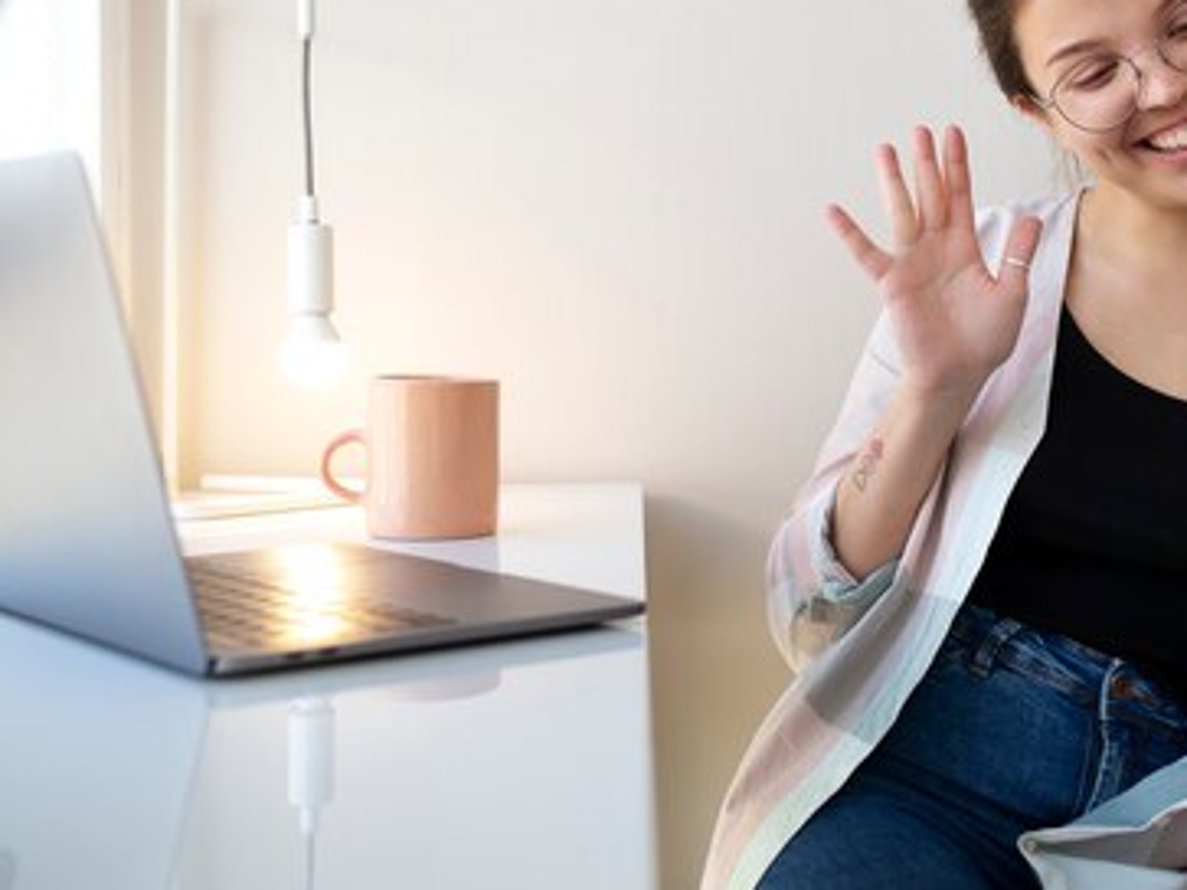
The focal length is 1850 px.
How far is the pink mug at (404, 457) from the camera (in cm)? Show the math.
Edges: (319, 464), (499, 463)
Real span ≈ 13.6 cm
Span in pixels = √((499 - 319)² + (464 - 463)²) = 180 px
Depth = focal length · real span / span in pixels = 1850 · 13.6 / 180 = 139.8 cm
